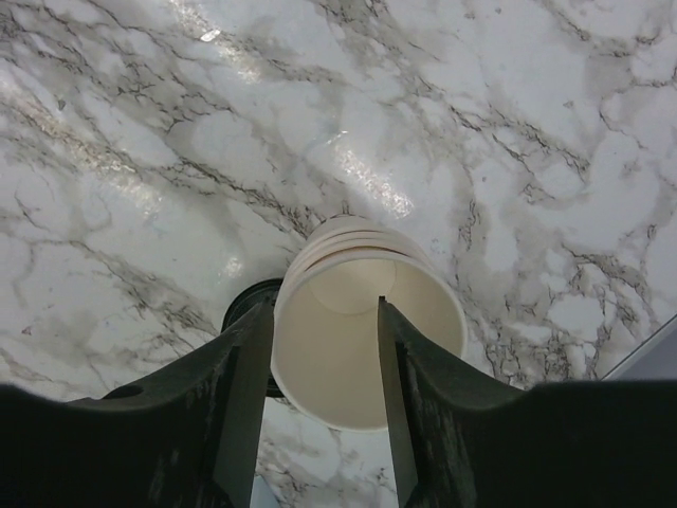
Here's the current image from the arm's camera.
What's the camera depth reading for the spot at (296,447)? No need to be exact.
388 millimeters.
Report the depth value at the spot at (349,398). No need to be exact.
207 millimeters.
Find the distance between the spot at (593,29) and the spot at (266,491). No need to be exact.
477 millimeters.
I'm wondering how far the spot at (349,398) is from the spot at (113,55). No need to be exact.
278 millimeters.
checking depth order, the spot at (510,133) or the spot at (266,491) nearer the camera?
The spot at (510,133).
